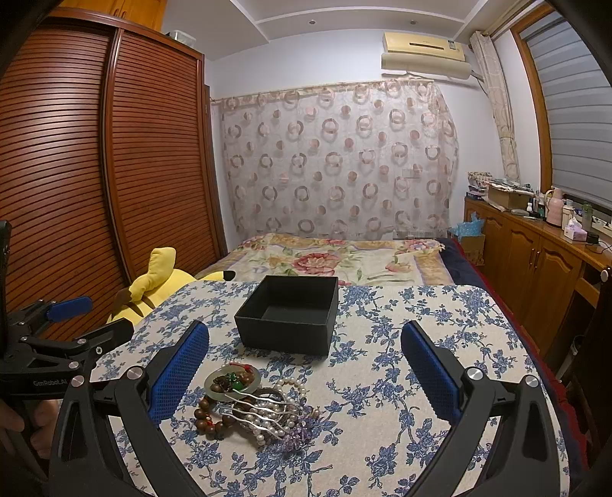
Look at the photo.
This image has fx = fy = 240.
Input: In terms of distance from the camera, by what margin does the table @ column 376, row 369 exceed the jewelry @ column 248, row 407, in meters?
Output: 0.05 metres more distance.
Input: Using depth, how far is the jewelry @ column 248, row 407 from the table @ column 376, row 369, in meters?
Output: Close to 0.16 metres.
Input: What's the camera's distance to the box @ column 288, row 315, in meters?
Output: It's about 0.39 metres away.
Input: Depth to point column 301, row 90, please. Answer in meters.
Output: The depth is 1.82 metres.
